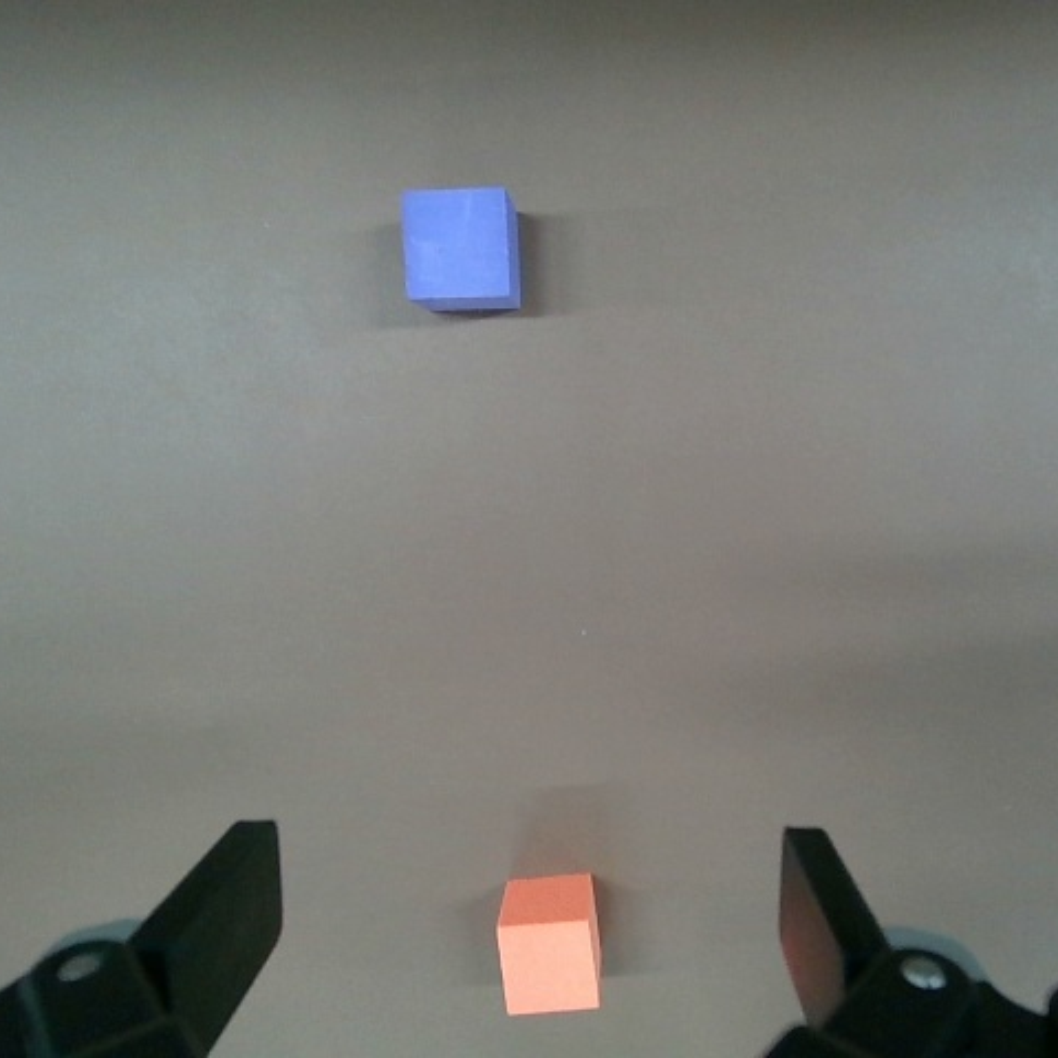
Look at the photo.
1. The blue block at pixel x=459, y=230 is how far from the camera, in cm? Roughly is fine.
48
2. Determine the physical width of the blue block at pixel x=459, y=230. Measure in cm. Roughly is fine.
6
